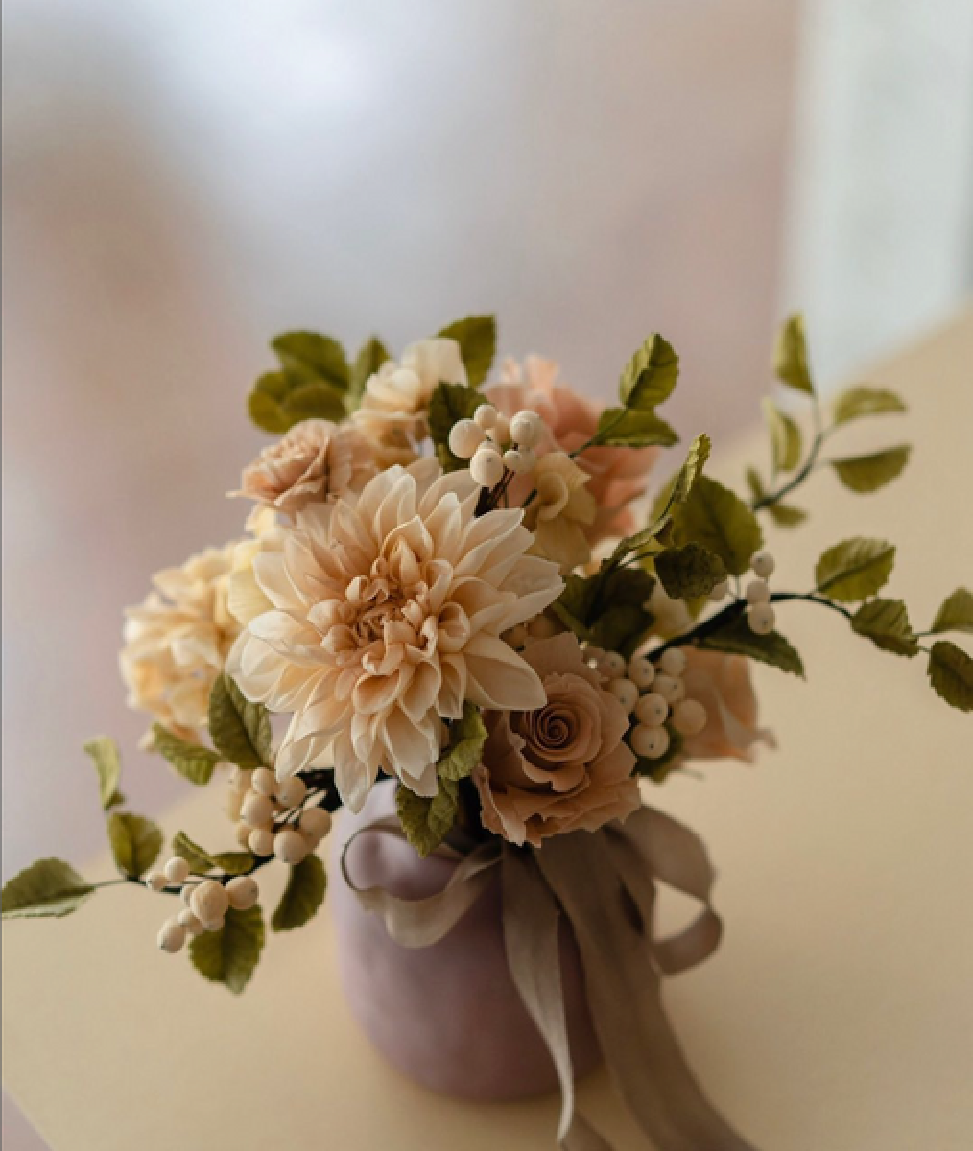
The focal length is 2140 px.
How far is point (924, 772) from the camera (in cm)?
87.1
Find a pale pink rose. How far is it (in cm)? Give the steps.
Location: (557, 754)
Endpoints: (536, 846), (576, 641)
Span in pixels = √((576 - 536)² + (846 - 641)²) = 209 px
Actual span ≈ 6.3 cm
Depth = focal length · actual span / span in pixels = 2140 · 6.3 / 209 = 64.5 cm
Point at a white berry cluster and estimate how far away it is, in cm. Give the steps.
Location: (651, 697)
Endpoints: (590, 647), (680, 733)
Span in pixels = √((680 - 590)² + (733 - 647)²) = 124 px
Actual span ≈ 3.9 cm
Depth = focal length · actual span / span in pixels = 2140 · 3.9 / 124 = 67.3 cm
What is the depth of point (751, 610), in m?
0.689
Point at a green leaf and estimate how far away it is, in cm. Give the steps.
Location: (755, 645)
Endpoints: (707, 635), (803, 664)
Span in pixels = √((803 - 707)² + (664 - 635)²) = 100 px
Actual span ≈ 3.2 cm
Depth = focal length · actual span / span in pixels = 2140 · 3.2 / 100 = 68.5 cm
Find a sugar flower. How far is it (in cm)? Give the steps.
Location: (390, 624)
Endpoints: (279, 774), (478, 490)
Span in pixels = √((478 - 279)² + (774 - 490)²) = 347 px
Actual span ≈ 9.9 cm
Depth = focal length · actual span / span in pixels = 2140 · 9.9 / 347 = 61.1 cm
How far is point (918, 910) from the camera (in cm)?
80.7
